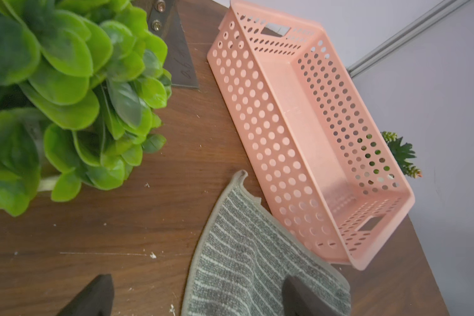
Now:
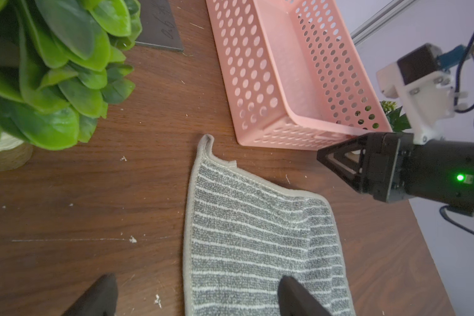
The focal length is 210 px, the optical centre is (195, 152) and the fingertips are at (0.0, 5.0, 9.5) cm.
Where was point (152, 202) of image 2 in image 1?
[169, 223]
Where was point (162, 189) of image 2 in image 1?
[178, 211]
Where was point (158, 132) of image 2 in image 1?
[176, 162]
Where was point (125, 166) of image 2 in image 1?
[148, 191]
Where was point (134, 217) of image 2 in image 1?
[155, 236]
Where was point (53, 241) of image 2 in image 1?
[90, 254]
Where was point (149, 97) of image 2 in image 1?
[169, 130]
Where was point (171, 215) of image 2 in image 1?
[185, 235]
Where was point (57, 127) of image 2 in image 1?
[110, 172]
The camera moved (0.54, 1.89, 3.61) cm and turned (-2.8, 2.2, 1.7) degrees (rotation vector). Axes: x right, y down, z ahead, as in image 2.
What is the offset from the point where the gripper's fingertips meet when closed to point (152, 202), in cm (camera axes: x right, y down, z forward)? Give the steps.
Match in image 1: (169, 223)
Lens distortion: small
Without the rotation = (169, 223) rotated by (2.8, -2.2, -1.7) degrees = (163, 213)
Disparity in x = 163 - 152 = 11 px
Pixels from centre = 163 - 195 = -32 px
Depth = (focal length · move right - pixels from centre · move ahead) / disparity = (210 · 0.54 - (-32) · 3.61) / 11 = (113.4 - (-115.52)) / 11 = 228.92 / 11 = 20.8 cm
Right of the camera ≈ -4.3 cm
Down from the camera ≈ 4.6 cm
Offset = (right, down, depth) - fingertips = (-4.3, 4.6, 20.8) - (0.0, 5.0, 9.5) = (-4.3, -0.4, 11.3) cm
Would closing now pinch that exact spot? no
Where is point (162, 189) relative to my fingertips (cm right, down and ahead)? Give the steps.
Match in image 1: (178, 211)
Lens distortion: small, but non-square pixels can throw off triangulation
Depth by eye ≈ 21.0 cm
Right of the camera ≈ -3.3 cm
Down from the camera ≈ 3.4 cm
Offset = (right, down, depth) - fingertips = (-3.3, 3.4, 21.0) - (0.0, 5.0, 9.5) = (-3.3, -1.6, 11.5) cm
Would closing now pinch that exact spot? no
